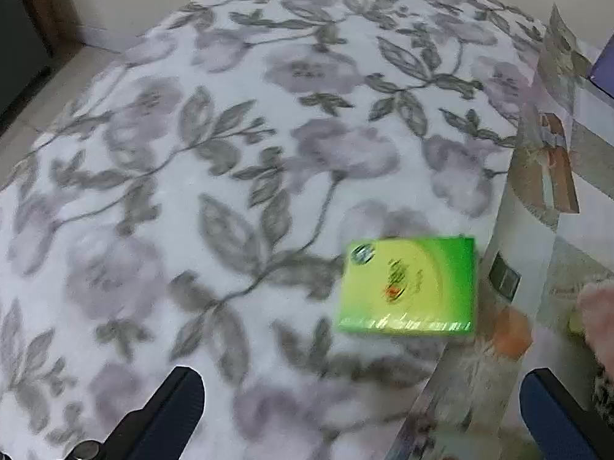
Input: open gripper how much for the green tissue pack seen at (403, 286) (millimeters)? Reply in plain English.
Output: A grasp on the green tissue pack seen at (403, 286) requires a jaw opening of about 62mm.
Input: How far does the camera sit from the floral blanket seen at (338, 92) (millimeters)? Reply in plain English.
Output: Relative to the camera, the floral blanket seen at (338, 92) sits at a depth of 247mm.
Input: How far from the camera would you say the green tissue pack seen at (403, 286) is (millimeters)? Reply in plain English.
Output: From the lens, the green tissue pack seen at (403, 286) is about 168mm away.
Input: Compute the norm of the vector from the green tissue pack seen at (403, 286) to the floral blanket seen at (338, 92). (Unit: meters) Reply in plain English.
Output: The green tissue pack seen at (403, 286) and the floral blanket seen at (338, 92) are 0.157m apart.
